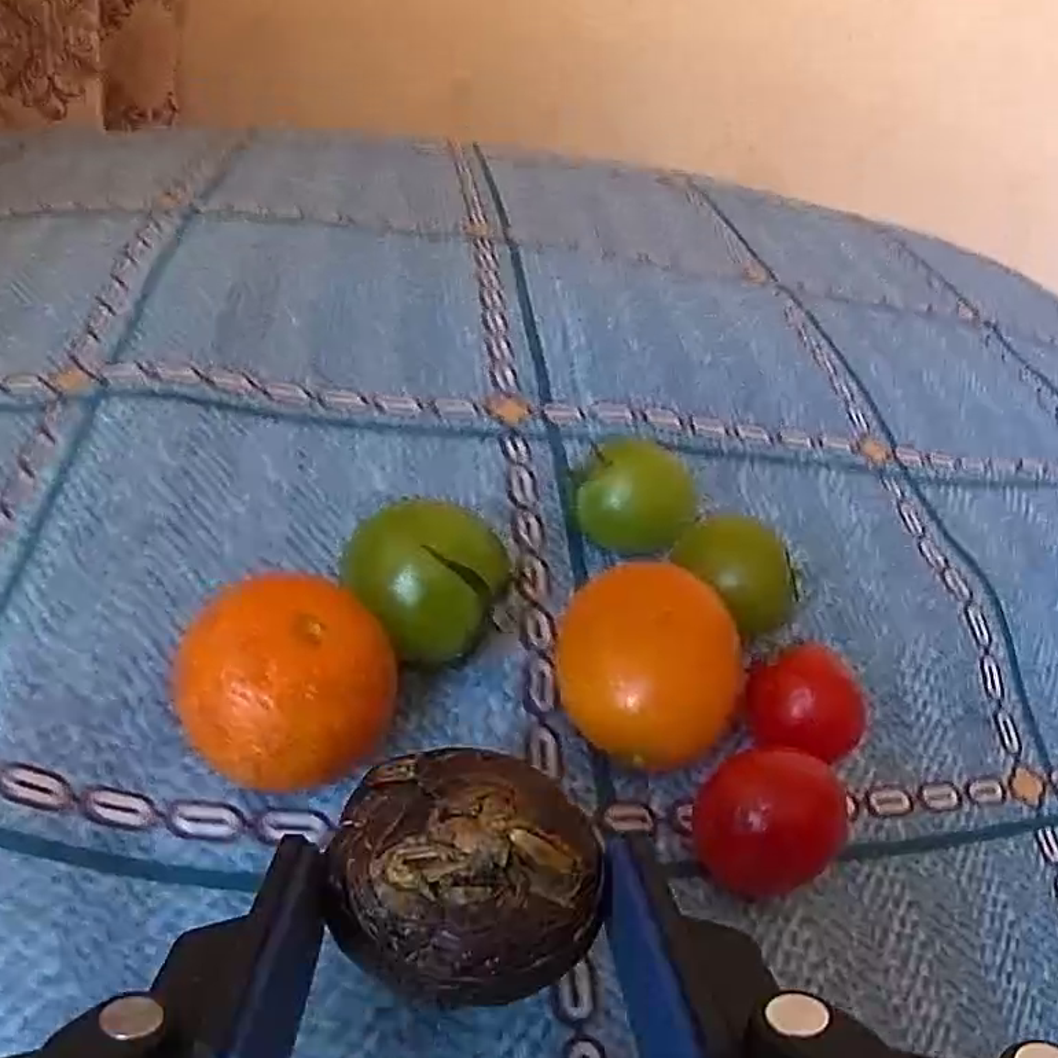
Operator: If the photo were cut vertically halfway between the red fruit at 766,808 and the dark wrinkled fruit at 460,858, would the red fruit at 766,808 be on the left or right piece?
Robot: Right
Operator: In a mirror-image copy of the picture, is the dark wrinkled fruit at 460,858 farther left than the red fruit at 766,808?
Robot: No
